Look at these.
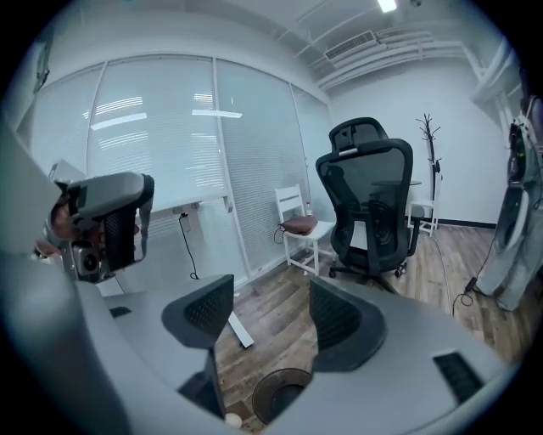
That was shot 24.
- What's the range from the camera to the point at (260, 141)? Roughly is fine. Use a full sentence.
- The distance from the camera to the point at (260, 141) comes out to 1.2 m.
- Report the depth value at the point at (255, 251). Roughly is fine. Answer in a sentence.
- The distance from the camera to the point at (255, 251) is 1.3 m.
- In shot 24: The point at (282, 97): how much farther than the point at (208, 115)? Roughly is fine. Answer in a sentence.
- The point at (282, 97) is farther from the camera than the point at (208, 115) by 0.5 m.
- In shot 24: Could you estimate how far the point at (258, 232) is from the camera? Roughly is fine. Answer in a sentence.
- Measured from the camera, the point at (258, 232) is 1.3 m away.
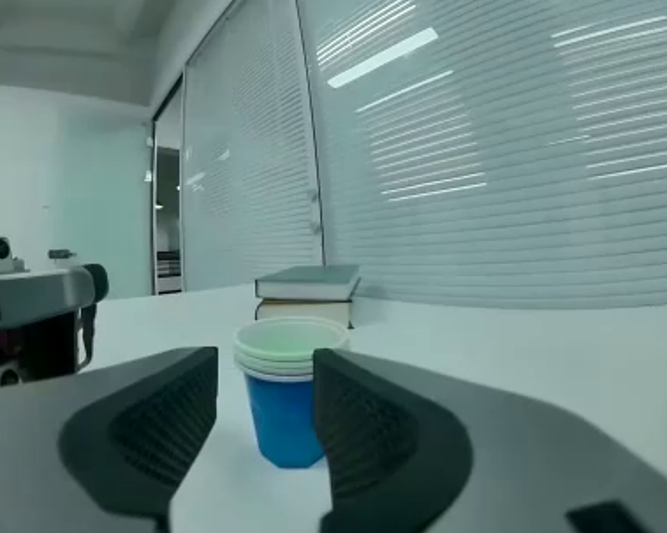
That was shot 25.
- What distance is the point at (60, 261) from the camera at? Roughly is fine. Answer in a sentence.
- The point at (60, 261) lies at roughly 1.4 m from the camera.
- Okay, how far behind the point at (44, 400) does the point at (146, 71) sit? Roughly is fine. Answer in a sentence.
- How much farther the point at (146, 71) is than the point at (44, 400) from the camera: 1.8 m.
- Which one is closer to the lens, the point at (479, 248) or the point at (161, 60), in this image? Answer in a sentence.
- Looking at the point at (479, 248) and the point at (161, 60), what sits nearer the lens is the point at (479, 248).
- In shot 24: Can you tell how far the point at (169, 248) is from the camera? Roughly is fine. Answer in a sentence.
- From the lens, the point at (169, 248) is about 0.8 m away.
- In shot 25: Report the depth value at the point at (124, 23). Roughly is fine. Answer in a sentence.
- The z-distance from the camera to the point at (124, 23) is 1.4 m.
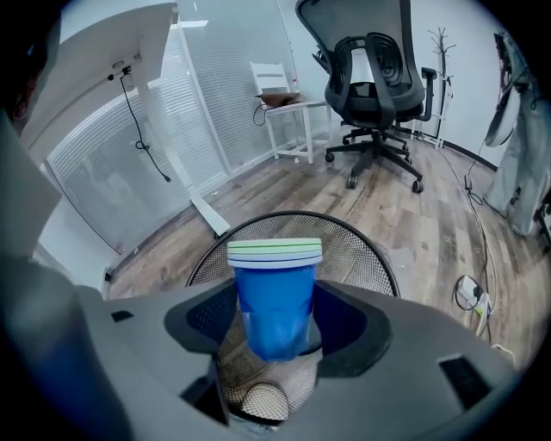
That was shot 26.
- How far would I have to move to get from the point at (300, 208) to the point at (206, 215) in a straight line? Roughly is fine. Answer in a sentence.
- The estimated distance from the point at (206, 215) to the point at (300, 208) is 0.5 m.
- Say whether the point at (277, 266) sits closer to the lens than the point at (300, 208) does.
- Yes.
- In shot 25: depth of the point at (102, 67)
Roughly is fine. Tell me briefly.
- The depth of the point at (102, 67) is 1.5 m.
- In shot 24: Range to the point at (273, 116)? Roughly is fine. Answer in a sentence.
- By my estimate, the point at (273, 116) is 1.3 m from the camera.
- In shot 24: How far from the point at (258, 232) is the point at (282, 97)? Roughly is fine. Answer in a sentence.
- distance from the point at (282, 97) to the point at (258, 232) is roughly 1.7 m
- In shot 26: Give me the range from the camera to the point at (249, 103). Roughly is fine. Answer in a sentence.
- From the lens, the point at (249, 103) is about 0.9 m away.
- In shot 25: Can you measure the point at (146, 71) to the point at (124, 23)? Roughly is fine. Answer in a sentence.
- Going straight from the point at (146, 71) to the point at (124, 23) covers 0.6 m.
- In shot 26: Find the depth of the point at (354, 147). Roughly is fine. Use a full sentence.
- The distance from the camera to the point at (354, 147) comes out to 0.7 m.
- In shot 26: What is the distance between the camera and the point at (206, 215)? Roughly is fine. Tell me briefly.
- The point at (206, 215) sits 0.6 m from the camera.
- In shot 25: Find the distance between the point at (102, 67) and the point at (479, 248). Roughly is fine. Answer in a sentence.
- The point at (102, 67) and the point at (479, 248) are 3.2 m apart.
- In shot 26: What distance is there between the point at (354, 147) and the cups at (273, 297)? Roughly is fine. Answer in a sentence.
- The distance separating the point at (354, 147) and the cups at (273, 297) is roughly 1.0 m.
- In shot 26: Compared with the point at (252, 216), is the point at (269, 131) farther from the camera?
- Yes.
